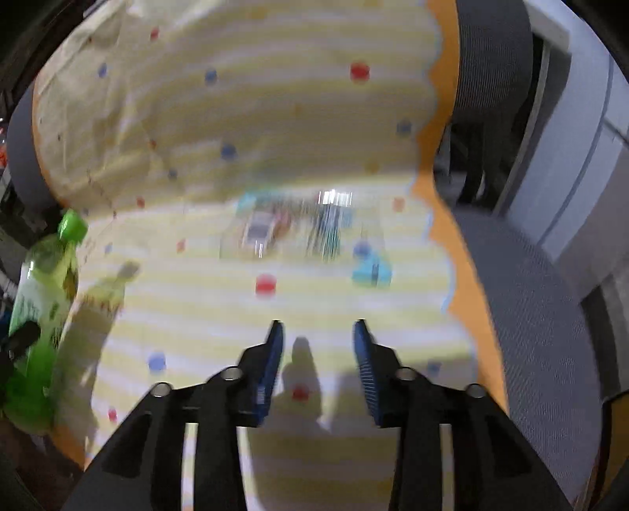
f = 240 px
### How far is point <112, 208> from me, looking through this camera?
281 millimeters.

### I want to know how far point <199, 280> is from the camera.
179 millimeters.

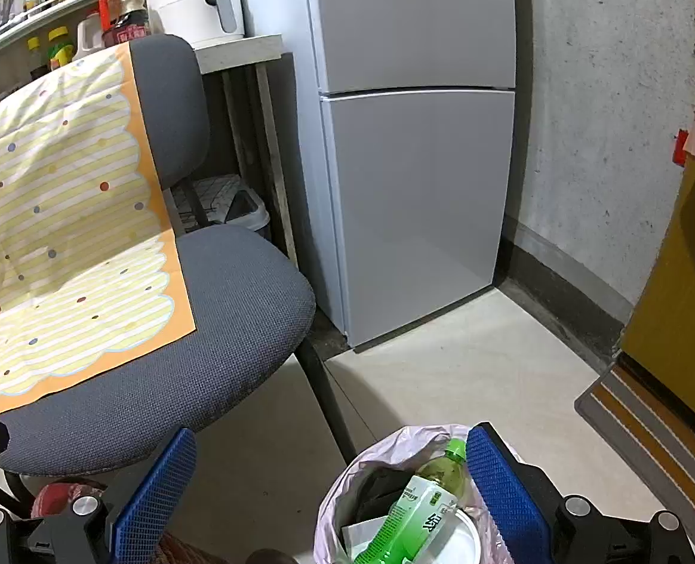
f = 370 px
### How far is point <578, 332> from me, looking through this camera?
902 millimeters.

### I want to know how far point <89, 357> is from the camera.
313 millimeters.

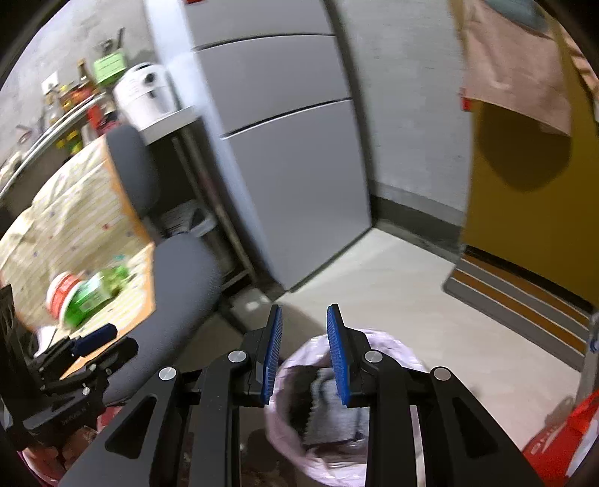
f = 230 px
### How far is point <477, 265> from me, looking through this camera?
708 millimeters.

### I want to know how far point <350, 132> is from the camera.
760 millimeters.

